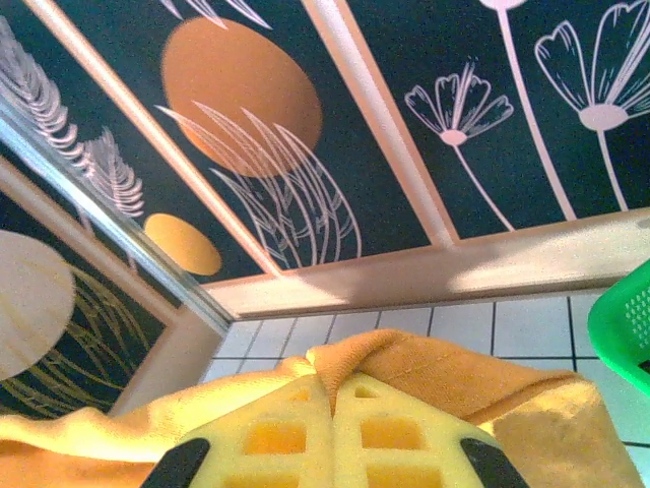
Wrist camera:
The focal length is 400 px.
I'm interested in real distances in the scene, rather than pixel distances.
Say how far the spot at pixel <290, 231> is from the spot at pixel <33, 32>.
18.3 inches
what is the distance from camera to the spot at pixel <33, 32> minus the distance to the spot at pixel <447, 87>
4.7 inches
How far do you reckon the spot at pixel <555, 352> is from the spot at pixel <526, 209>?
7.4 inches
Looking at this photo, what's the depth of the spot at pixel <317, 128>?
20.7 inches
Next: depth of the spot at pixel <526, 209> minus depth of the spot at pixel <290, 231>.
-7.0 inches
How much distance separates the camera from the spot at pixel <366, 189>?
22.6 inches
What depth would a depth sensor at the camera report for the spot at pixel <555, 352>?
20.3 inches
